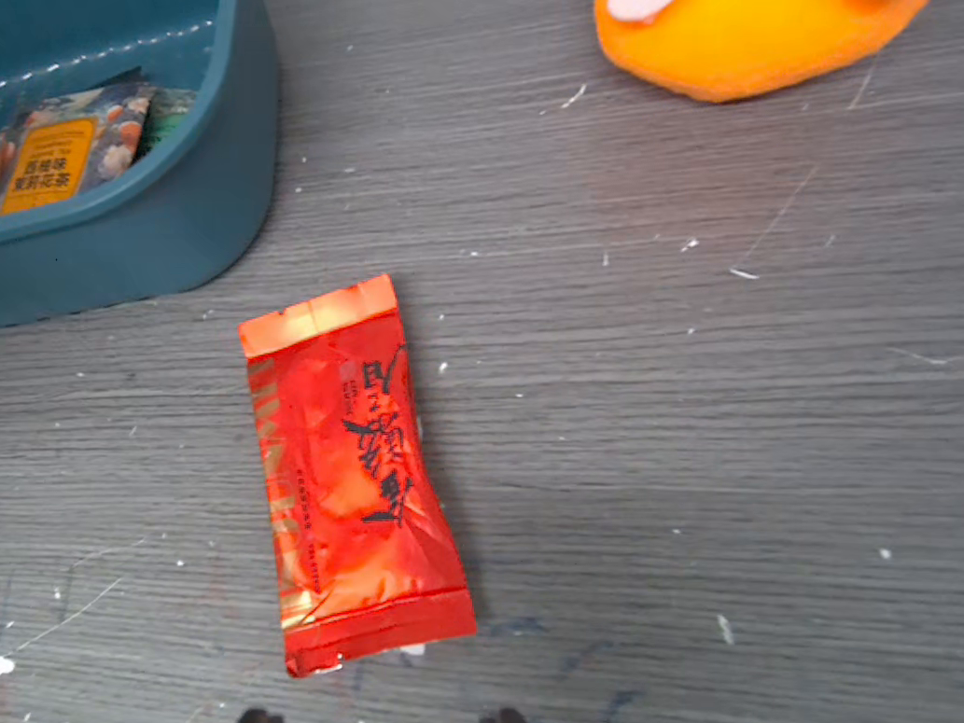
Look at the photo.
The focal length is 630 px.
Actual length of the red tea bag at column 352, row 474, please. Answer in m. 0.103 m.
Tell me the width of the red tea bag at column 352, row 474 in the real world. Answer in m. 0.047 m.
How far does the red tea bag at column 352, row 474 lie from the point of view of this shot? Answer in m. 0.182 m.
